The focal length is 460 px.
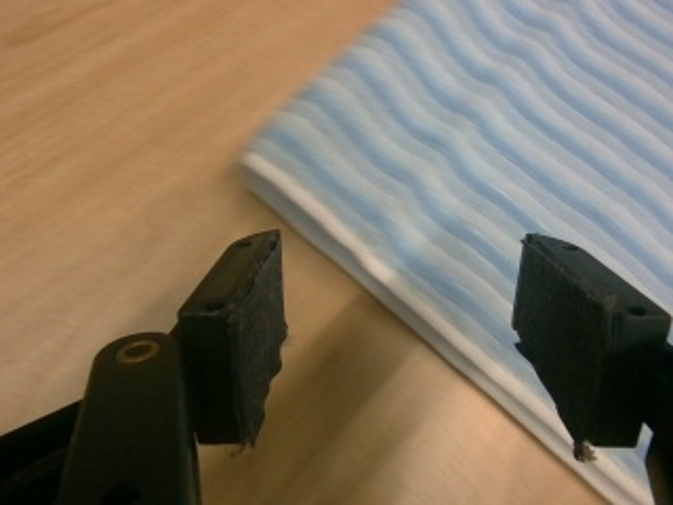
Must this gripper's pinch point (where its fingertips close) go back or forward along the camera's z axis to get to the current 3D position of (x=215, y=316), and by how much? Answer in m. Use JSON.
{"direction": "back", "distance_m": 0.042}

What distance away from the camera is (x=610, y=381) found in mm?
71

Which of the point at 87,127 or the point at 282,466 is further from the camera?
the point at 87,127

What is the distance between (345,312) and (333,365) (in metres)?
0.017

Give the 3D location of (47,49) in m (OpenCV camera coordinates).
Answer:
(-0.103, -0.072, 0.167)

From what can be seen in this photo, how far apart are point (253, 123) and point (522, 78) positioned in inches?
4.32

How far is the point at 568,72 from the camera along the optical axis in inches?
7.28

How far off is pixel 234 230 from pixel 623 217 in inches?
5.64

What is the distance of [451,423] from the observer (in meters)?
0.140

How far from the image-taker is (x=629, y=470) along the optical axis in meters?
0.136

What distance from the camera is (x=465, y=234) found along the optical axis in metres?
0.160

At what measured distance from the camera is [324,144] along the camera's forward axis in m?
0.161

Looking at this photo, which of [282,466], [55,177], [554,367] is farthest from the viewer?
[55,177]

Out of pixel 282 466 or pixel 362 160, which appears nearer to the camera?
pixel 282 466

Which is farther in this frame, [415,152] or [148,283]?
[415,152]

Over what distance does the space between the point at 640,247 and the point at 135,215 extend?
17.9 cm

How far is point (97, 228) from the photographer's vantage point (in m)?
0.149

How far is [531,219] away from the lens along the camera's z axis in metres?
0.163

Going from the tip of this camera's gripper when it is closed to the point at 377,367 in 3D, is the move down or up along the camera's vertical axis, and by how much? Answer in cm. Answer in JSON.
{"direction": "down", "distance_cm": 2.9}

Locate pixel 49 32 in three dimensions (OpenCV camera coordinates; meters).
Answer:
(-0.103, -0.079, 0.169)

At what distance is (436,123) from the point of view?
0.172m

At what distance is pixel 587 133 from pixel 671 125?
0.039 metres

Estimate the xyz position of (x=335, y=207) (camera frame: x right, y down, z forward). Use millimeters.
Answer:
(0, -15, 155)

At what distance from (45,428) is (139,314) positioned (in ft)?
0.266

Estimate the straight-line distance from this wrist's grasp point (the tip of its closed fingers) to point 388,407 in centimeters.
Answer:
4.8

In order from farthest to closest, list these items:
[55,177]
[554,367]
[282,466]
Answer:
[55,177] > [282,466] > [554,367]

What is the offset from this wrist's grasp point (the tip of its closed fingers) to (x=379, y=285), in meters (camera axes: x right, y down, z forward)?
(-0.001, 0.003, 0.038)
